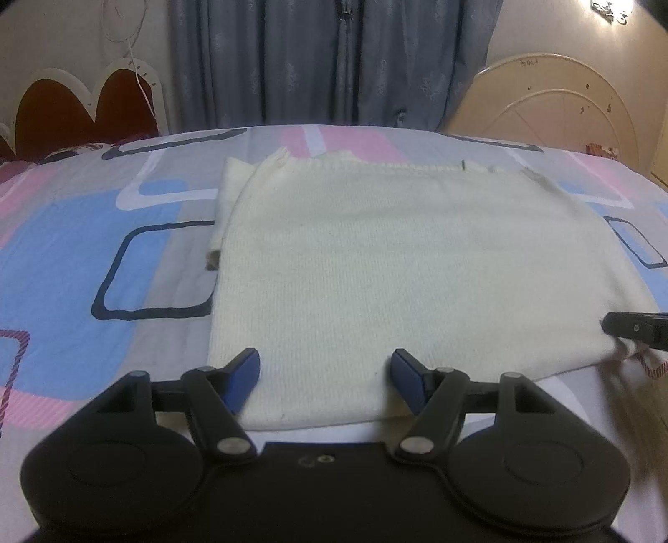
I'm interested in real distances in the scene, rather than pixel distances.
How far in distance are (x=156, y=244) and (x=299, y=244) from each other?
0.121 meters

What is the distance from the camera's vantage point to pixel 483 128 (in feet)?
3.963

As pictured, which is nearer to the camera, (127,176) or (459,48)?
(127,176)

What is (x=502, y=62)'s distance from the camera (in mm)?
985

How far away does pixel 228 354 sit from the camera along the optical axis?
158mm

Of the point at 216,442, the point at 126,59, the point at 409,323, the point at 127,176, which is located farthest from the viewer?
the point at 126,59

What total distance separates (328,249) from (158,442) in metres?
0.179

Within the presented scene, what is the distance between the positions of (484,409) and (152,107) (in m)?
1.475

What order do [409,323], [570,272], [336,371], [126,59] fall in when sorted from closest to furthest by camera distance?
[336,371], [409,323], [570,272], [126,59]

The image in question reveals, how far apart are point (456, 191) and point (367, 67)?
3.391 feet

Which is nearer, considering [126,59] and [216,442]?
[216,442]

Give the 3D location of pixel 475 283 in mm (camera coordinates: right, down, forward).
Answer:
(105, 0, 200)

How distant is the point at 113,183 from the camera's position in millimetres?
315

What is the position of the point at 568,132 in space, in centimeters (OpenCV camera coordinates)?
(135.5, -84.5, 117.4)

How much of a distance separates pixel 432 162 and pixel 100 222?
393 mm

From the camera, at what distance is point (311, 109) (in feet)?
3.770

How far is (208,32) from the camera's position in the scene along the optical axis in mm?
823

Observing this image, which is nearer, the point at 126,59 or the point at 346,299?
the point at 346,299

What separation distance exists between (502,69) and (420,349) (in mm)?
1537

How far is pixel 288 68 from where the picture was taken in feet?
3.295

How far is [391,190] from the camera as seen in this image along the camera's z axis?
0.285m

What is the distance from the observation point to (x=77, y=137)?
1003mm

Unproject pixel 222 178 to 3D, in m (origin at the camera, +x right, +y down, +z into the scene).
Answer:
(-0.101, -0.104, 0.282)
